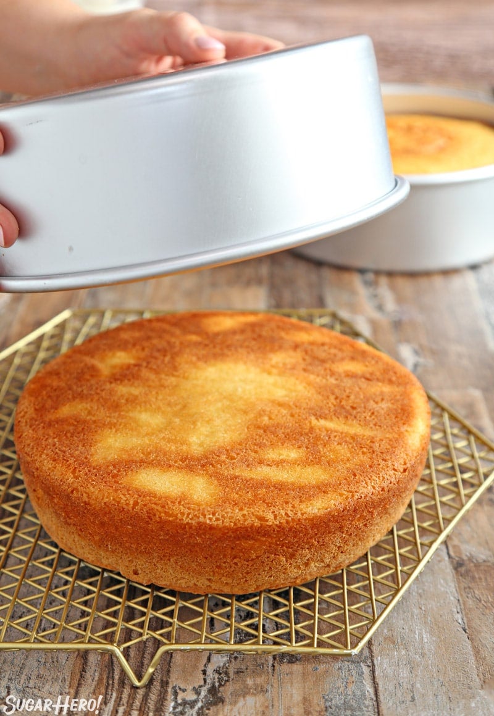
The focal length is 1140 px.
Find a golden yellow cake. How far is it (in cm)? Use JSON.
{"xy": [221, 449], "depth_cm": 55.3}
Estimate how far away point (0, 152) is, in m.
0.472
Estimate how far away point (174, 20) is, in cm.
54.5
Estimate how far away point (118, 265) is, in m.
0.476
